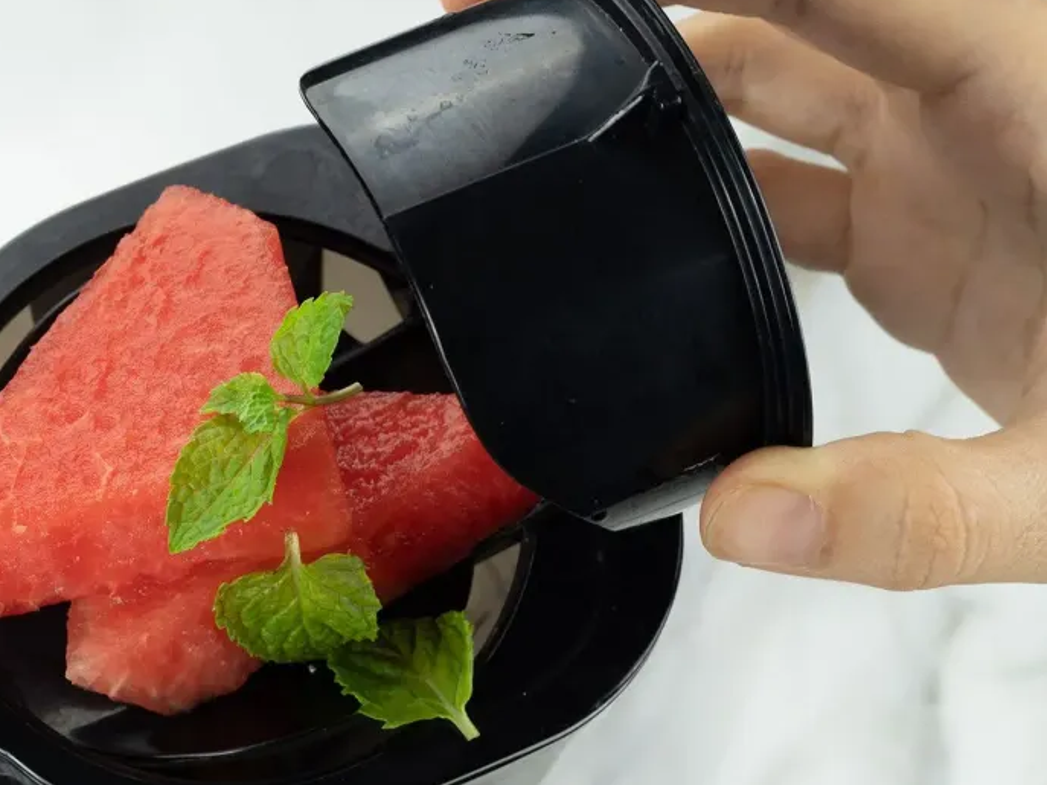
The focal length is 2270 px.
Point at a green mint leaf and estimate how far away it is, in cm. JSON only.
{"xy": [299, 608], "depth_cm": 40.7}
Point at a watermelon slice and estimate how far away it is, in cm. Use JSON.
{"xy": [115, 433], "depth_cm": 42.9}
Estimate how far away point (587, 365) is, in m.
0.399
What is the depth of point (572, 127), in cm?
40.5
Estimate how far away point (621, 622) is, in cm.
42.4
